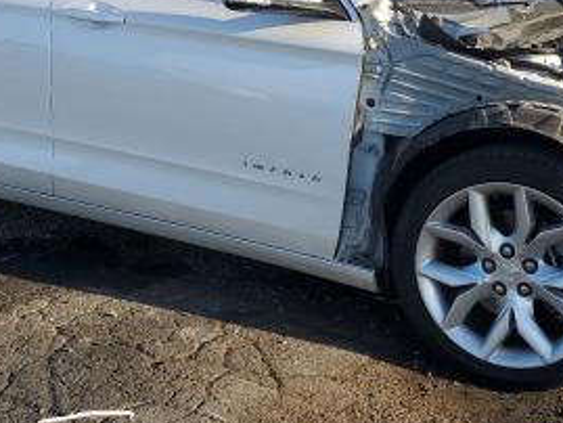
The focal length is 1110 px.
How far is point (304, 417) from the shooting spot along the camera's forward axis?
11.3 ft

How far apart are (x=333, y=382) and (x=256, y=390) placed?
0.85ft

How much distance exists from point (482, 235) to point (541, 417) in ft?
1.91

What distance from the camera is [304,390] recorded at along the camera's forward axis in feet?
11.9

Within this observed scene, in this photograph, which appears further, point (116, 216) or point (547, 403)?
point (116, 216)

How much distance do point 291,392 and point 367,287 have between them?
0.48 m

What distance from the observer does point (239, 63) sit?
12.6ft

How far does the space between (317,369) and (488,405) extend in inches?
22.6

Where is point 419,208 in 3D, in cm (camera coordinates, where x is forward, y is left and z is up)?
(364, -45, 1)

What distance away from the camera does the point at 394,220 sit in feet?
12.4

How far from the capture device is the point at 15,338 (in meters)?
3.97

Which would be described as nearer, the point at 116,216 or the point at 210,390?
the point at 210,390

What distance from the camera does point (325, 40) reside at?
3714 mm

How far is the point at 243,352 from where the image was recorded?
389 cm

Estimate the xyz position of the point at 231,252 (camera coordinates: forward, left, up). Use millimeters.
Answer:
(4141, 186, -149)

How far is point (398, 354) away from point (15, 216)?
7.26 ft

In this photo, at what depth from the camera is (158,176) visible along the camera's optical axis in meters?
4.13

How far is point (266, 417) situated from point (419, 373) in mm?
603

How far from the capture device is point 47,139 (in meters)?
4.35

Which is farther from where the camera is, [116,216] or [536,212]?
[116,216]

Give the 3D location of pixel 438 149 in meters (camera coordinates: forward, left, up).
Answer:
(3.63, -0.51, 0.20)
